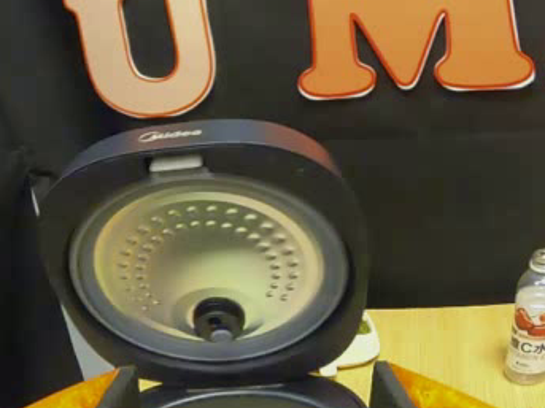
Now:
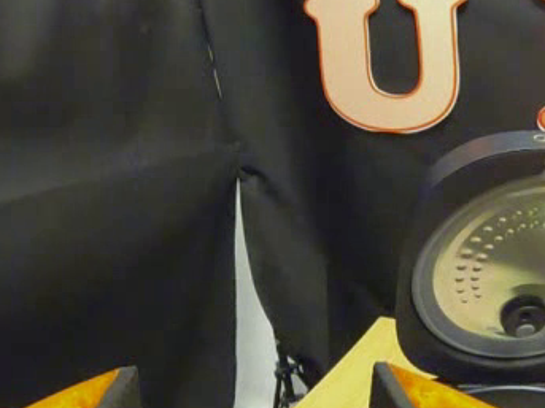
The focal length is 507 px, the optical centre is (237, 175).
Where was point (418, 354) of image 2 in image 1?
[124, 365]
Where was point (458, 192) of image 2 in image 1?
[71, 207]
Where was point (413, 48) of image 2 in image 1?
[167, 28]
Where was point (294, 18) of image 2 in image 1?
[59, 12]
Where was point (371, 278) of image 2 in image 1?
hidden
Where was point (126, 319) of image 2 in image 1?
out of view
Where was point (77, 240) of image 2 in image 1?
out of view
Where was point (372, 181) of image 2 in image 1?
hidden
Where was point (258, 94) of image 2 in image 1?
[33, 95]
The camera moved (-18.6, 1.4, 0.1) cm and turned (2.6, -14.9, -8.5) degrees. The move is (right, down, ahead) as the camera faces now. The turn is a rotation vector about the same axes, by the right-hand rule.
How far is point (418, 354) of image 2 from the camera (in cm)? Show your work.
Match in image 1: (124, 365)
Lens distortion: too large to triangulate
Estimated depth ~ 41.8 cm
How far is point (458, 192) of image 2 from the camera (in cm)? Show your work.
Match in image 1: (71, 207)
Lens distortion: too large to triangulate
Estimated depth ~ 34.1 cm
